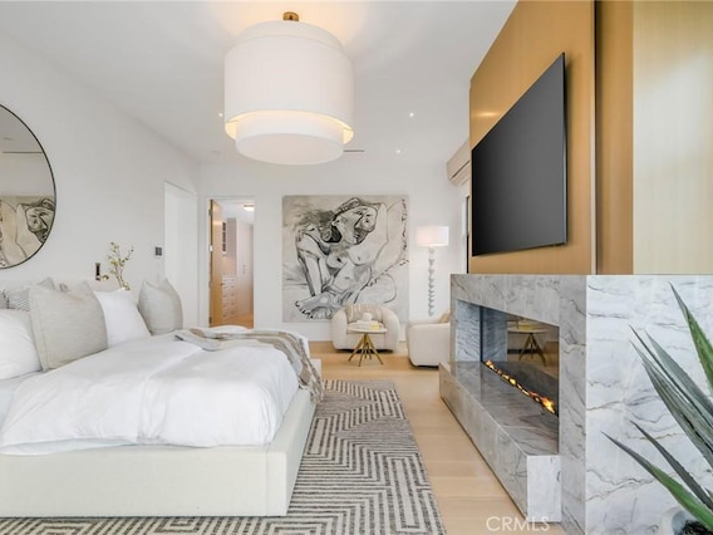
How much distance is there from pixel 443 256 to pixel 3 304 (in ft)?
17.6

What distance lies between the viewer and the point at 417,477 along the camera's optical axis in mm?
2251

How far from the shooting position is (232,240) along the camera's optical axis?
10022mm

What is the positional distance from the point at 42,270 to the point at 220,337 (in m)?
1.49

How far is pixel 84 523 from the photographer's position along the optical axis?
1836 mm

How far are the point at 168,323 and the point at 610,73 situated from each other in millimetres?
3322

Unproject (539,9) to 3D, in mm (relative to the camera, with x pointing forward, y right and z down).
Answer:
(2449, 1006, -1423)

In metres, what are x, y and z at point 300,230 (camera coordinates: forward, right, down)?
(6.62, -0.85, -0.56)

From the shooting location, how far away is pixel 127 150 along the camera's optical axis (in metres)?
4.50

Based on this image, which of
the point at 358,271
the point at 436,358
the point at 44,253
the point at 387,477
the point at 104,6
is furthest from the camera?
the point at 358,271

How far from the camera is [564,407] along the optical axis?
5.97 ft

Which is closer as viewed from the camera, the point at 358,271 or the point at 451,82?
the point at 451,82

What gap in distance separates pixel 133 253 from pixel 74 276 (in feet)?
3.21

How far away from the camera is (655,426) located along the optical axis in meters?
1.65

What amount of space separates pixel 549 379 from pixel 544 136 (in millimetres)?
1294

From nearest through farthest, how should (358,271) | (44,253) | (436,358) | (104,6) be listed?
(104,6) → (44,253) → (436,358) → (358,271)

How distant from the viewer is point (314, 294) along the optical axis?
6602 millimetres

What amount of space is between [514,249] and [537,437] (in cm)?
113

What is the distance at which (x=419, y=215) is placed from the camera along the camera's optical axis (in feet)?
21.9

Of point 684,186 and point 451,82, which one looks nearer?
point 684,186

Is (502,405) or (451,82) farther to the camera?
(451,82)

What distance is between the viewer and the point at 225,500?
6.10 ft

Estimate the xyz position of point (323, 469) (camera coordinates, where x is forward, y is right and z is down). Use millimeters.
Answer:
(2350, -179, 1078)
